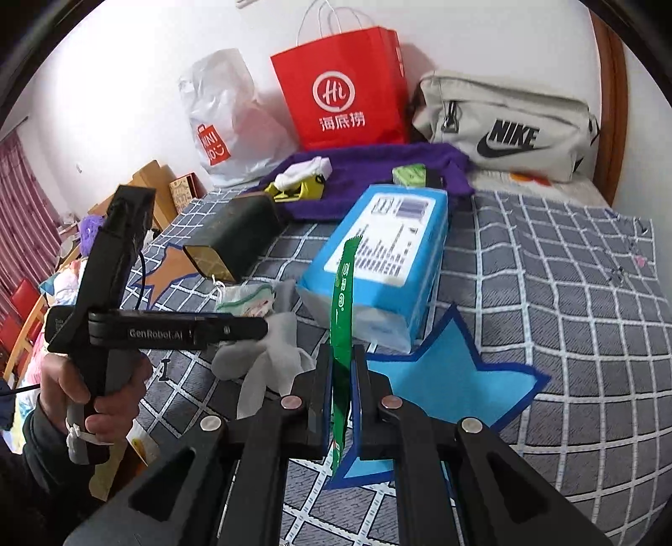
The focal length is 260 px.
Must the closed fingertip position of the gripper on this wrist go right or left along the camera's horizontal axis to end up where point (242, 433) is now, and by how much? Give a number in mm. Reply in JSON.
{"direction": "left", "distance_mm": 30}

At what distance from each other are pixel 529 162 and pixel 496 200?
143mm

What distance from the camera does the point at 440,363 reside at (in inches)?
7.06

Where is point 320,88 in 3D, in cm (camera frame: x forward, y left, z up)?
(38.3, 3.9, 37.1)

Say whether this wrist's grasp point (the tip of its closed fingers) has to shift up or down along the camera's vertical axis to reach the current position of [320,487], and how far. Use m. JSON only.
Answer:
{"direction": "down", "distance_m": 0.100}

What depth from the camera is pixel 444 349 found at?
0.612 ft

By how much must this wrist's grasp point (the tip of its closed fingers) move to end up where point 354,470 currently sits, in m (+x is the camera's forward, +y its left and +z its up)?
(0.011, -0.007, -0.086)

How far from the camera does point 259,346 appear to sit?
0.654ft

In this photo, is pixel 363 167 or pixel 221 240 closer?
pixel 221 240

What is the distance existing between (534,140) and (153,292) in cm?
67.5

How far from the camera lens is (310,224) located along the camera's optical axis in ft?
1.154

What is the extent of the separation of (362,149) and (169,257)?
41.5 cm

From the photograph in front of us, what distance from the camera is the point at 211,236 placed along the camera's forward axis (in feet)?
0.899

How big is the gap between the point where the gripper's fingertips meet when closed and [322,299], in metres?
0.065

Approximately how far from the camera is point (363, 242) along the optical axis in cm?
20.6

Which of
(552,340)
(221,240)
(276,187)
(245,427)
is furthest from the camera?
(276,187)

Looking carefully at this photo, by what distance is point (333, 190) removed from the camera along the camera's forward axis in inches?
15.76

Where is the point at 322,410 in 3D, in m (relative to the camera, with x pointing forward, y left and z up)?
(0.071, 0.006, -0.037)

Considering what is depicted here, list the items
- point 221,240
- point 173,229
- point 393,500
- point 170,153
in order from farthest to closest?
point 170,153
point 173,229
point 221,240
point 393,500

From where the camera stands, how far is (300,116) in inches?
17.61

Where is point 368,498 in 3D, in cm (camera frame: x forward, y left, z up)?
(12.3, -1.7, -13.5)

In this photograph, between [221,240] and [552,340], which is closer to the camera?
[552,340]

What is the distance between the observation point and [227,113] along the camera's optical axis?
393 mm

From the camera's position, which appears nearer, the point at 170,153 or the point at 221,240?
the point at 221,240

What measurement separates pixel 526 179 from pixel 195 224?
2.103 feet

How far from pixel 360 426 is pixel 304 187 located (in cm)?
35.7

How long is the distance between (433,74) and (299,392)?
0.493 metres
